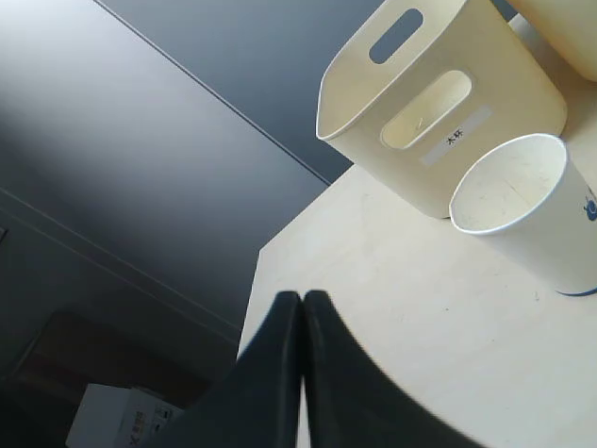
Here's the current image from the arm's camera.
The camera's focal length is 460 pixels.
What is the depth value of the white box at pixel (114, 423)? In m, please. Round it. 1.13 meters
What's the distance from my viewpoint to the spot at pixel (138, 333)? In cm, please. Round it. 158 centimeters
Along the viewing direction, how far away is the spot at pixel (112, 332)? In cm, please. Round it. 155 centimeters
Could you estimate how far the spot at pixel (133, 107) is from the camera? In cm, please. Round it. 116 centimeters
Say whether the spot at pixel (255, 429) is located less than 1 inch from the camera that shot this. no
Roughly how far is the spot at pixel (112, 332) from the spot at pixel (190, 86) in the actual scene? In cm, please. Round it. 89 centimeters
